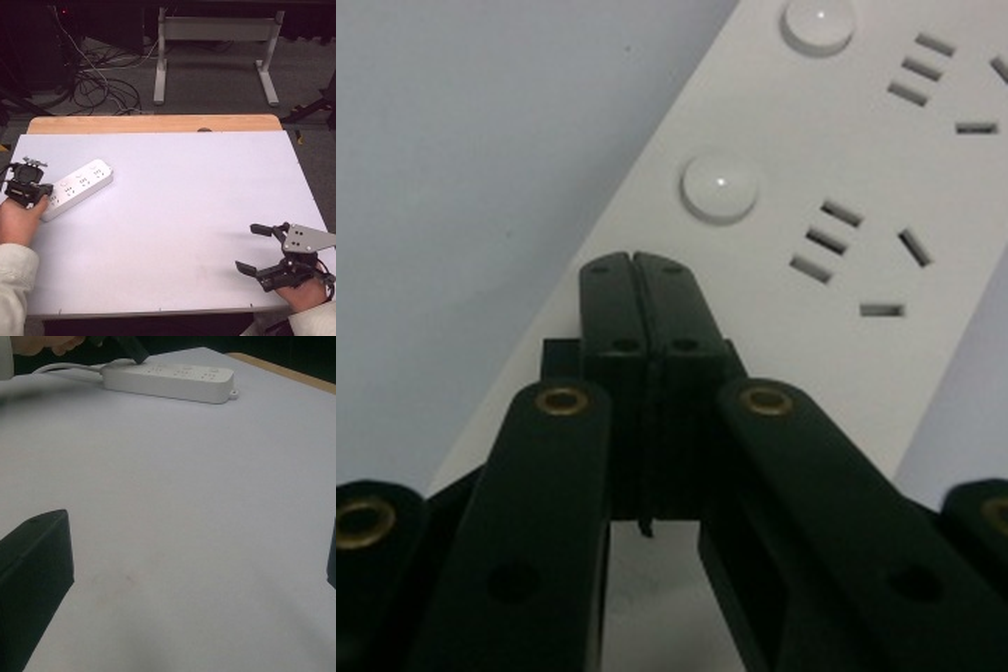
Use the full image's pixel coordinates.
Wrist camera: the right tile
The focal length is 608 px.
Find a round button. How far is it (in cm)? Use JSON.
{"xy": [721, 186], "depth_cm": 11.5}
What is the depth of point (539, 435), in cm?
6.8
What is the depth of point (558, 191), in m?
0.152
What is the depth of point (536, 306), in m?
0.145
